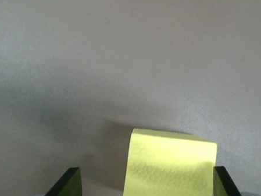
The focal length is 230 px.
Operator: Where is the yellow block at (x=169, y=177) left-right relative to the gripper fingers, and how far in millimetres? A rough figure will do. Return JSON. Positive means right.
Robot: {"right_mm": 15}
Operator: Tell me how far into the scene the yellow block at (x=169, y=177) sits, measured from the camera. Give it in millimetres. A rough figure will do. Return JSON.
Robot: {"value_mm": 146}
